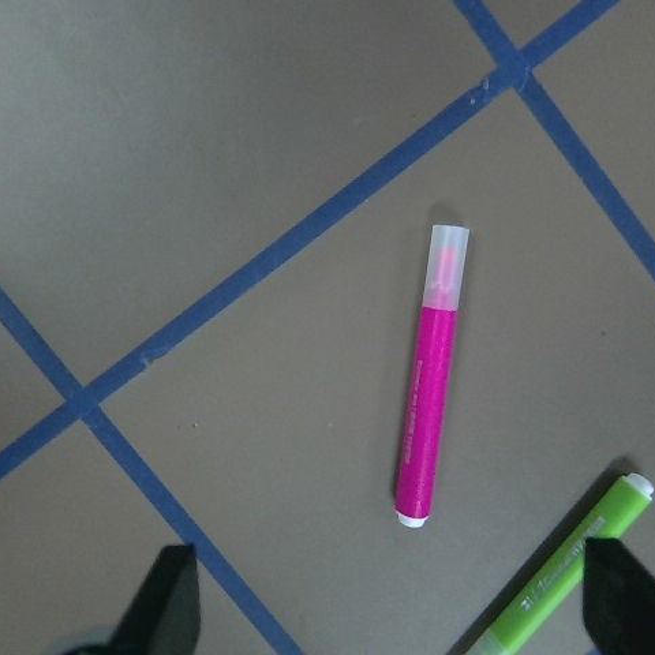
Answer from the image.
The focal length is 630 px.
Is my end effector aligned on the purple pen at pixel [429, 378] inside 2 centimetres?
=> nope
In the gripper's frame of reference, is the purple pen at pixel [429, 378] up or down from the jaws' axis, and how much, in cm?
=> 2.6 centimetres up
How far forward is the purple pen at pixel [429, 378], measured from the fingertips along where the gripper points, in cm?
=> approx. 10.2 centimetres
